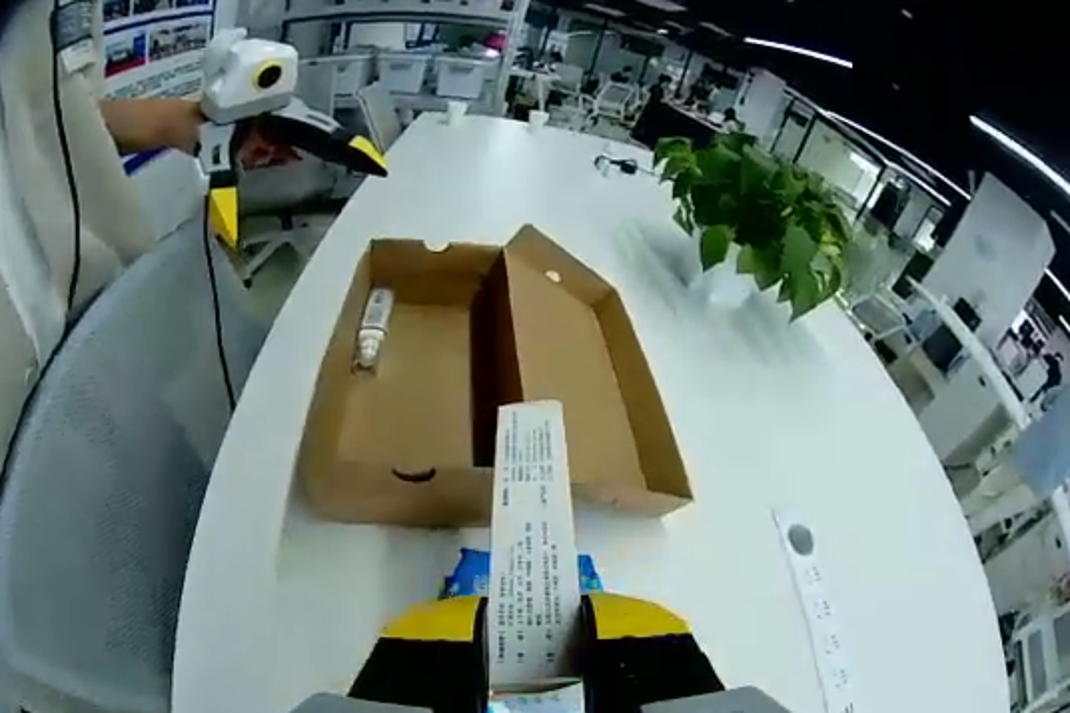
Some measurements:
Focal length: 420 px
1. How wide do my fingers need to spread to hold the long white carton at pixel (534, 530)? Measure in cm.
about 2.7 cm
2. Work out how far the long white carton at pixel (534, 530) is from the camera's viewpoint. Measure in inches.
about 5.2 in
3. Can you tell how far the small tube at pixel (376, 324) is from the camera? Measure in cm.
about 41.0 cm
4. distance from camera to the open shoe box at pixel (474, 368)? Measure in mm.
about 440 mm
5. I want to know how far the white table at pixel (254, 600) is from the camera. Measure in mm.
about 243 mm
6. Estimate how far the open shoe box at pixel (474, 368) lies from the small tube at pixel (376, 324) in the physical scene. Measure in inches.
about 4.5 in
